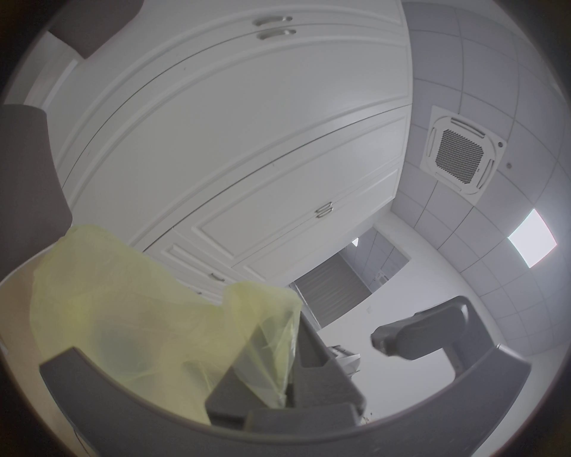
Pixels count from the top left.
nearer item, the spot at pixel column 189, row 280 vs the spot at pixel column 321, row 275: the spot at pixel column 189, row 280
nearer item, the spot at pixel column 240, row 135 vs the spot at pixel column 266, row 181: the spot at pixel column 240, row 135
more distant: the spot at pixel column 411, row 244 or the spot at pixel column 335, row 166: the spot at pixel column 411, row 244
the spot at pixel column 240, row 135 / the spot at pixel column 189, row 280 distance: 0.734 meters
